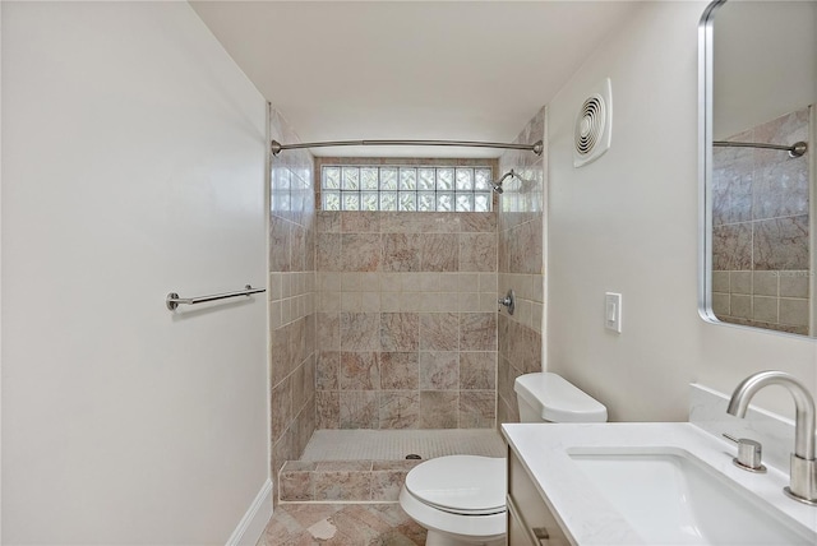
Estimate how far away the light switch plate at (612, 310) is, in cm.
138.3
